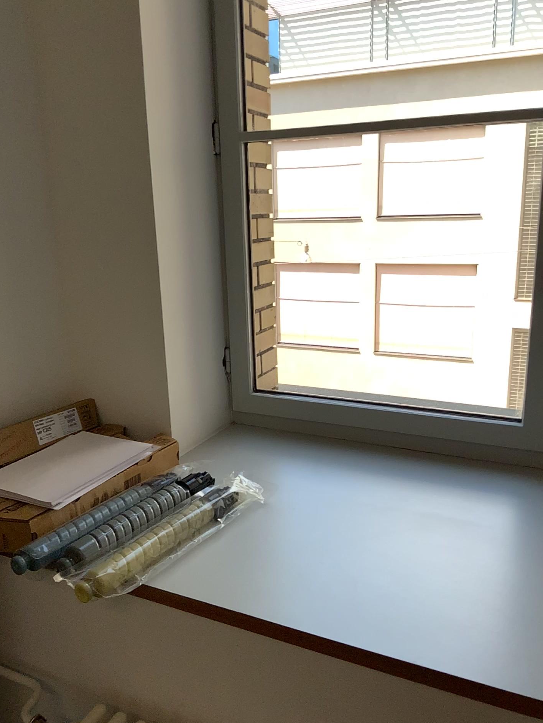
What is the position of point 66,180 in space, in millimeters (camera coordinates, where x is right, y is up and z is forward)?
(-498, 441, 1478)

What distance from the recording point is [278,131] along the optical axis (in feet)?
4.89

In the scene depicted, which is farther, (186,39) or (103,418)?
(103,418)

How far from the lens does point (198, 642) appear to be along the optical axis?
41.3 inches

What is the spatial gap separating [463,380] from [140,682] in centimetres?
135

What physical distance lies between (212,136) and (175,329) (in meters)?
0.52

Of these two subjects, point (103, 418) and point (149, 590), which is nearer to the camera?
point (149, 590)

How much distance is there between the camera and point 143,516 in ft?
3.90

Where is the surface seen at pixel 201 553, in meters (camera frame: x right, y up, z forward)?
(-0.13, -0.35, 1.14)

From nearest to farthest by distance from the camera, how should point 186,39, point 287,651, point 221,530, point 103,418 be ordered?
point 287,651
point 221,530
point 186,39
point 103,418

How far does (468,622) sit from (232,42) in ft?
4.57

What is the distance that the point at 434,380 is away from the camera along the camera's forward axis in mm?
2114

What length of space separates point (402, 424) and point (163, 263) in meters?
0.72

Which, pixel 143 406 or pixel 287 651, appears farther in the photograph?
pixel 143 406

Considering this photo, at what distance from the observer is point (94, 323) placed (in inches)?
61.2

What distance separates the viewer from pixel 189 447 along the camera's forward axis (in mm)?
1627

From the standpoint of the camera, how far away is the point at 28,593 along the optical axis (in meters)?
1.22

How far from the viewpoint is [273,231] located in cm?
298

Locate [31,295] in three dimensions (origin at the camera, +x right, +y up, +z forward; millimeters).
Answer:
(-580, 162, 1480)

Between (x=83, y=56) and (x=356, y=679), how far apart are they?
1.37m

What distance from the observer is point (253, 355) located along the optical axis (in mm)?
1800

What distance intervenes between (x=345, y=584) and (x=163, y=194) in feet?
3.11

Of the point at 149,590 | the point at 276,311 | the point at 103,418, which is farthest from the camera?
the point at 276,311
